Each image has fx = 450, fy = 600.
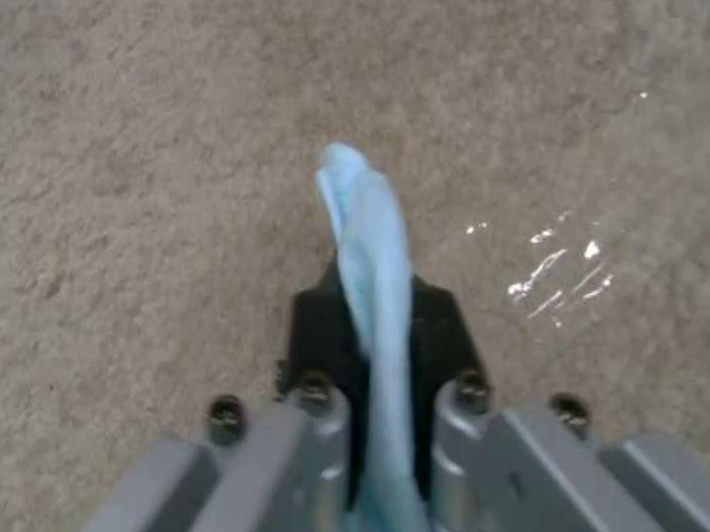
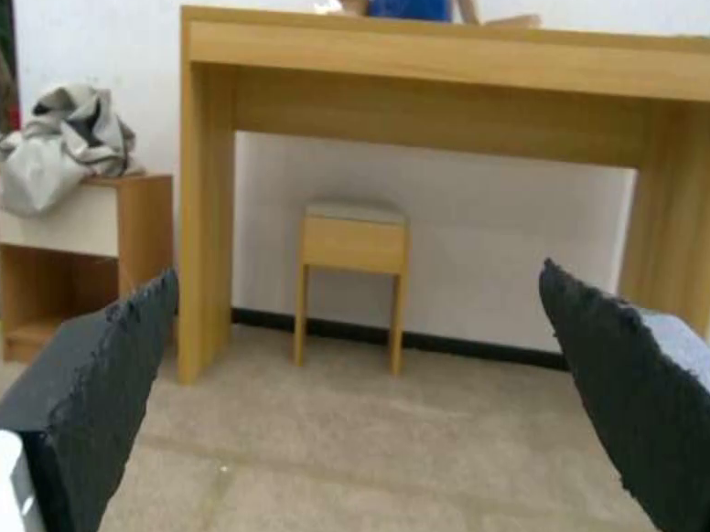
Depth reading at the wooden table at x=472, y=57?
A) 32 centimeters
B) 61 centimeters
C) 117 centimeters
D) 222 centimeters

C

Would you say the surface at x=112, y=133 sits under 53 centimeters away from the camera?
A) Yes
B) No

B

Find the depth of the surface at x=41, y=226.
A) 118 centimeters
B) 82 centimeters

A

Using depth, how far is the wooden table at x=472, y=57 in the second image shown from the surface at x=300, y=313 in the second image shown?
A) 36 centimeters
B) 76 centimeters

B

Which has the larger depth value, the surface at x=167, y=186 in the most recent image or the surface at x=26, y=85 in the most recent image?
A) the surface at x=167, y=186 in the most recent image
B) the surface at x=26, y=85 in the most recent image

B

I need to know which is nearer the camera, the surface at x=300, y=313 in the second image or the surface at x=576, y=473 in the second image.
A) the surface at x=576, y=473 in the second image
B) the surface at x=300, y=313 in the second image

A

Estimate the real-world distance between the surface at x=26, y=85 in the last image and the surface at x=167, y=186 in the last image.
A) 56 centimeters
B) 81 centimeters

B

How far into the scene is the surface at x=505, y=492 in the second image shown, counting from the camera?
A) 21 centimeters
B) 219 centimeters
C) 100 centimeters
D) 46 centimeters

C

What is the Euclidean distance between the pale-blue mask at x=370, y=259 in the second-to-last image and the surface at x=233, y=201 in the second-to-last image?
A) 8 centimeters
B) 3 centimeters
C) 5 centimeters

A

